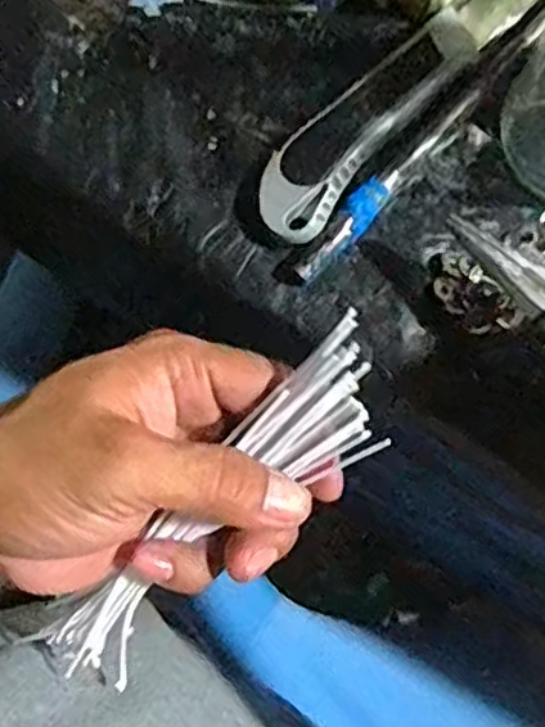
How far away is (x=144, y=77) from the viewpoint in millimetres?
343

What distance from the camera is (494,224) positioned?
32.3 cm

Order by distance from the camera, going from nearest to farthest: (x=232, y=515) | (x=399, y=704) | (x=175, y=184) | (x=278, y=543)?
(x=232, y=515) → (x=278, y=543) → (x=175, y=184) → (x=399, y=704)

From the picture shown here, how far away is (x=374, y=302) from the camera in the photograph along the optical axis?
0.318m

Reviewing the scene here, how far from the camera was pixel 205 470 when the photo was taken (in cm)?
24.2

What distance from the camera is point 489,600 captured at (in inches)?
20.34

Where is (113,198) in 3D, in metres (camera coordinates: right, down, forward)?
(-0.067, -0.070, 0.335)

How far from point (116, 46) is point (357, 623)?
383mm

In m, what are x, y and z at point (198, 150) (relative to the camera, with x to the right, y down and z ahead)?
(-0.031, -0.091, 0.334)

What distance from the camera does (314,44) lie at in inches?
13.47

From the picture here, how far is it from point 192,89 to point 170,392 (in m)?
0.150

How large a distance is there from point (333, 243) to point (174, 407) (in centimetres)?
9.8

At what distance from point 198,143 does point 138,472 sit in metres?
0.161

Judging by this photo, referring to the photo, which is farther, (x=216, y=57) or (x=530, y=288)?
(x=216, y=57)

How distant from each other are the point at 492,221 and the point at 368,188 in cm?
5.5

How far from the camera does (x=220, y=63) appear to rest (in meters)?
0.344

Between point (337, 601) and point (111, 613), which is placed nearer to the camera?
point (111, 613)

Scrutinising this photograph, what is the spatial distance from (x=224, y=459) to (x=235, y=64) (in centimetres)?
18.8

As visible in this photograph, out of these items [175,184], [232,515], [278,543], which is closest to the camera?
[232,515]

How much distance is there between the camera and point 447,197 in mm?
327

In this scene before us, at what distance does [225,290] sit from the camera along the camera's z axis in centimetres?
32.2

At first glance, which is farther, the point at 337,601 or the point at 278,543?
the point at 337,601

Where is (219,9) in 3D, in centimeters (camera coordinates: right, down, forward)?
(-2.3, -15.7, 34.8)
